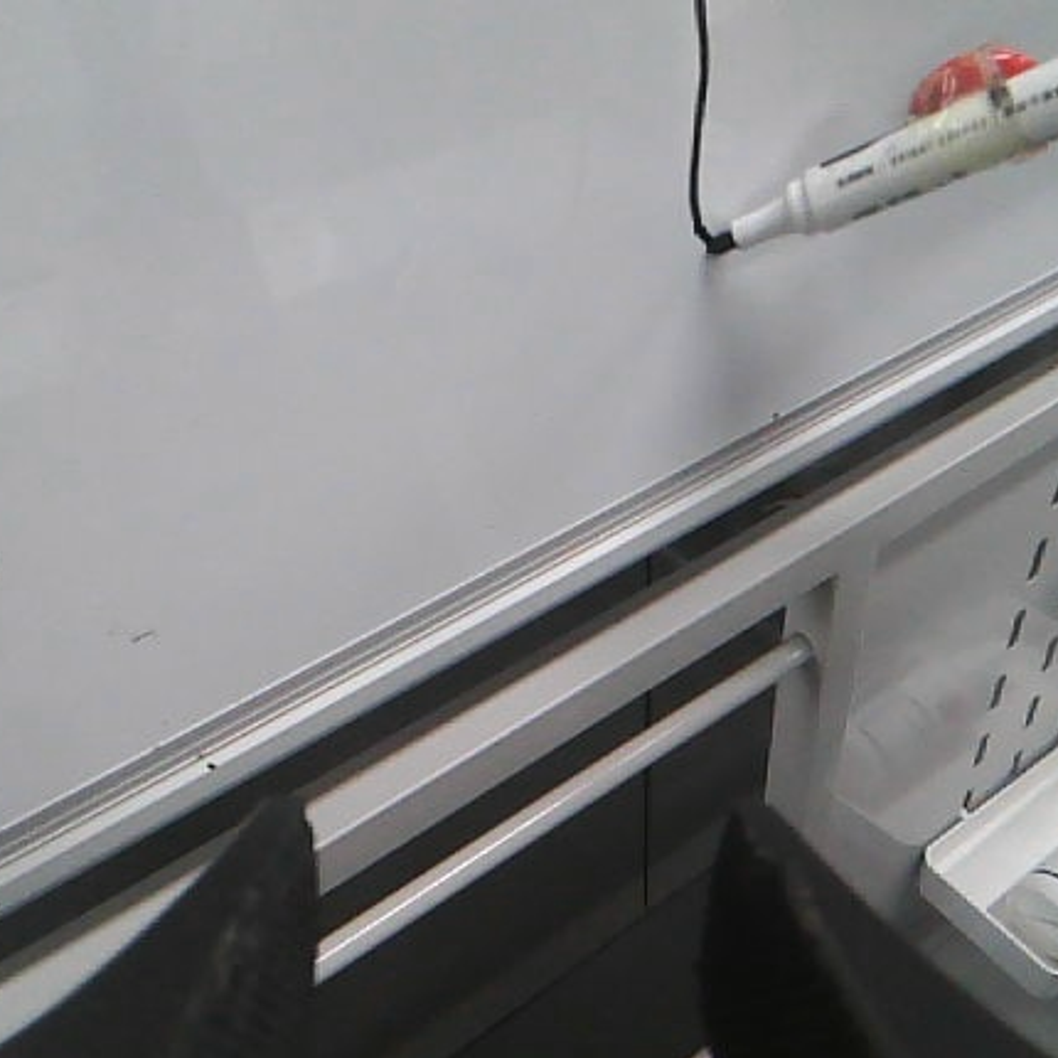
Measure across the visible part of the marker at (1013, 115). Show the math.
Physical size ≈ 1.5 cm
Edges: (999, 80), (1027, 150)
Size in the image = √((1027 − 999)² + (150 − 80)²) = 75 px
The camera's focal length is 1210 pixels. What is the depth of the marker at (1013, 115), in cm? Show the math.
Distance from the camera = focal length × physical size / size in the image = 1210 × 1.5 / 75 = 24.2 cm
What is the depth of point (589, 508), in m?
0.30
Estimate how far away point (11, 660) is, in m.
0.23
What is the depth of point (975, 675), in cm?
54.4
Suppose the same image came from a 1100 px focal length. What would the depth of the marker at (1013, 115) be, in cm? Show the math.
Distance from the camera = focal length × physical size / size in the image = 1100 × 1.5 / 75 = 22.0 cm
